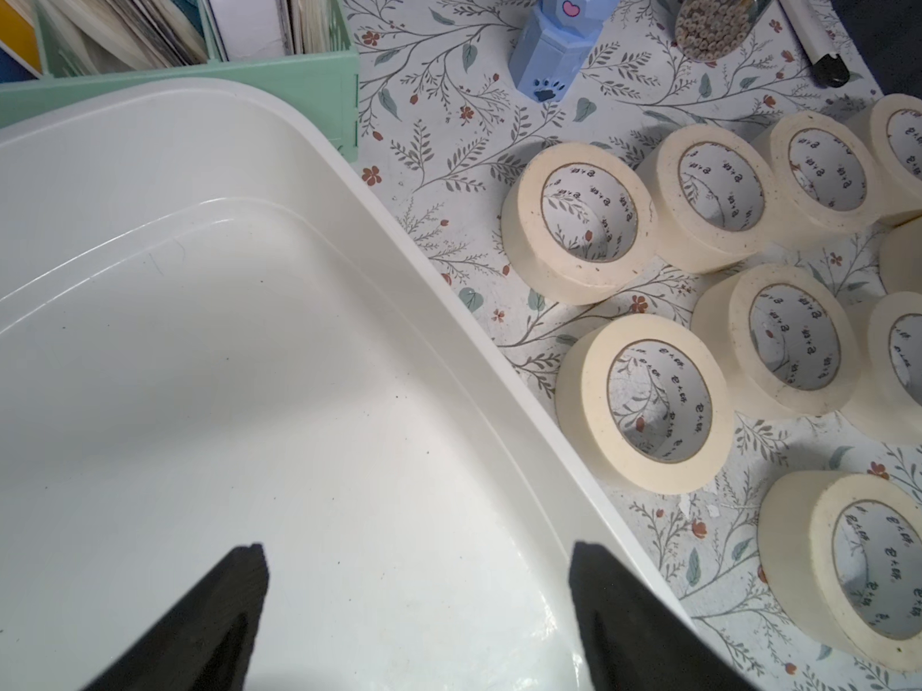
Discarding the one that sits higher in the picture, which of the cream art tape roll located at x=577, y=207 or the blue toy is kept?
the cream art tape roll
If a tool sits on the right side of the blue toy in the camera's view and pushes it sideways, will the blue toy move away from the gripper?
no
